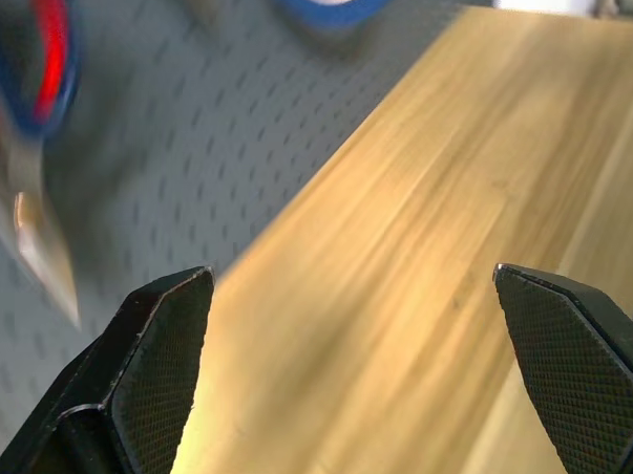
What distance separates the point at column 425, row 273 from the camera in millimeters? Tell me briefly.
Estimated at 328 mm.
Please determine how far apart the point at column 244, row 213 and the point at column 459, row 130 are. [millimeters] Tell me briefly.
Roughly 231 mm in a straight line.
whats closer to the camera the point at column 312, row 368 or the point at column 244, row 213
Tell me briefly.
The point at column 312, row 368, it seems.
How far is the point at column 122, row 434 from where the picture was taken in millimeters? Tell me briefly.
Estimated at 59 mm.
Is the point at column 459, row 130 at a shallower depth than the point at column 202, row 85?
No.
